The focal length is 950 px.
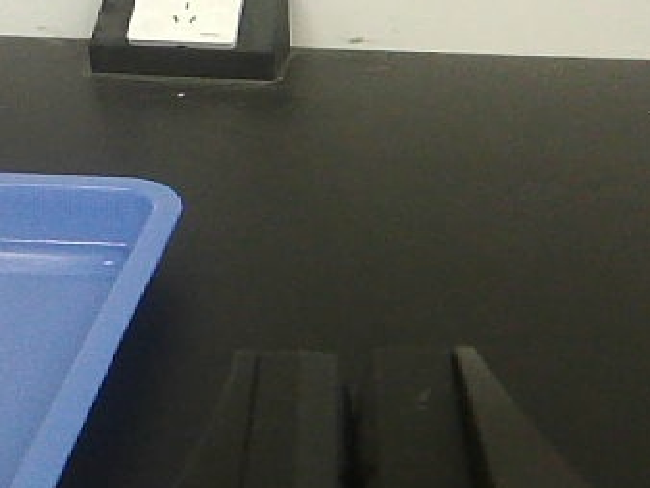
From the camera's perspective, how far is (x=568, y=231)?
0.523m

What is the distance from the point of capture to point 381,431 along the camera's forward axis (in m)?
0.101

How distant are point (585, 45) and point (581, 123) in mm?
170

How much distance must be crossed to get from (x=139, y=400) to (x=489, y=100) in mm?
401

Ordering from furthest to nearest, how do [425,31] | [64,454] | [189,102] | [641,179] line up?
[425,31] > [189,102] > [641,179] > [64,454]

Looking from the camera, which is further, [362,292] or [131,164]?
[131,164]

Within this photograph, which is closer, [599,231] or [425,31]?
[599,231]

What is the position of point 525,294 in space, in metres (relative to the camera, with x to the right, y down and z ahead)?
(0.098, 0.025, 0.466)

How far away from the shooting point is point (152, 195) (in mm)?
491

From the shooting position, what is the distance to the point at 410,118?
26.40 inches

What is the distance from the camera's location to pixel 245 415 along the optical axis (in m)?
0.102

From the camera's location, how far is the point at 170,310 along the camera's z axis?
45.3 centimetres

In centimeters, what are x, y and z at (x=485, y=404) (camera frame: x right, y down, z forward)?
(1.7, 1.7, 10.2)

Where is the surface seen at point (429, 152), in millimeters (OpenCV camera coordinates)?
(68, -60, 617)

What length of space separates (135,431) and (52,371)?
5.4cm

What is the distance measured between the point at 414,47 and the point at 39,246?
424 mm

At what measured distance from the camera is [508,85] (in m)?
0.728

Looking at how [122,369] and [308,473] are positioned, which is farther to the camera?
[122,369]

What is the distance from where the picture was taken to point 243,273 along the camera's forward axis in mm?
483

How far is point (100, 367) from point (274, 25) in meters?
0.451

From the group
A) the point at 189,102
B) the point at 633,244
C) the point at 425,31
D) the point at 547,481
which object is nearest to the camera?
the point at 547,481

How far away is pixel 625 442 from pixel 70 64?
560 mm

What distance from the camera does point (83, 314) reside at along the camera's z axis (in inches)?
17.58
